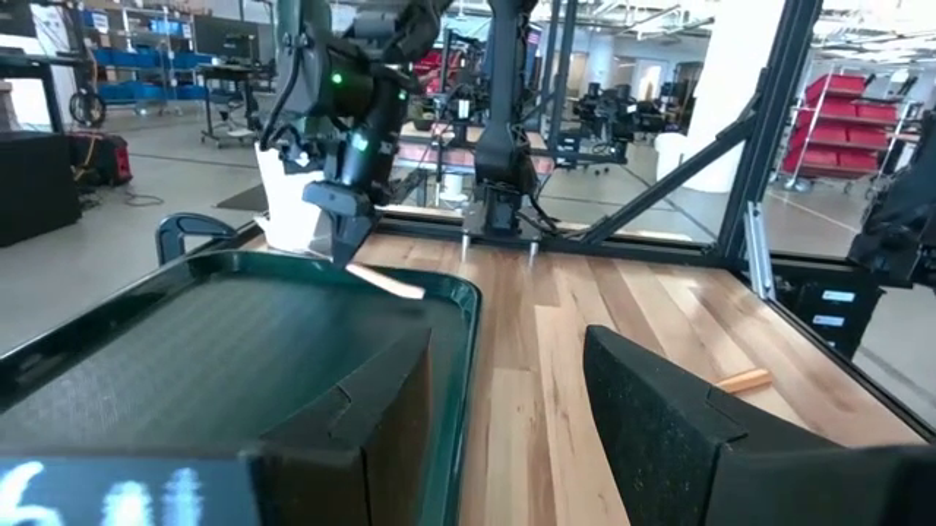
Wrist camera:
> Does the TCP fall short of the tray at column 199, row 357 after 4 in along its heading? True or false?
True.
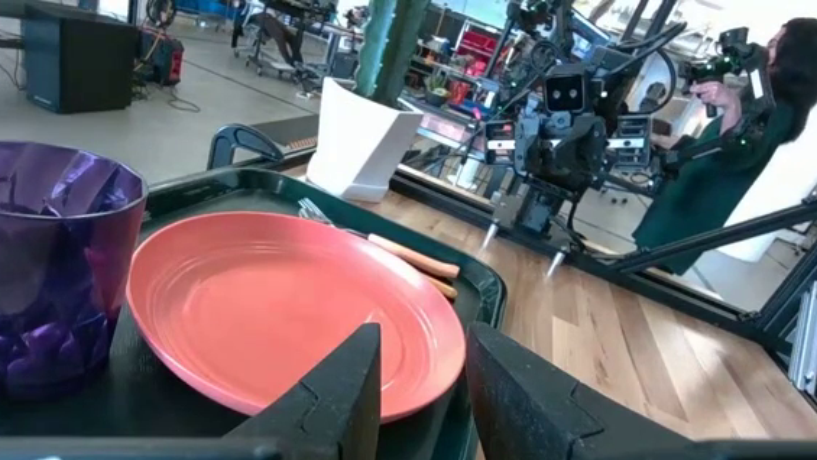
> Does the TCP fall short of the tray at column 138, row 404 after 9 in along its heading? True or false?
False.
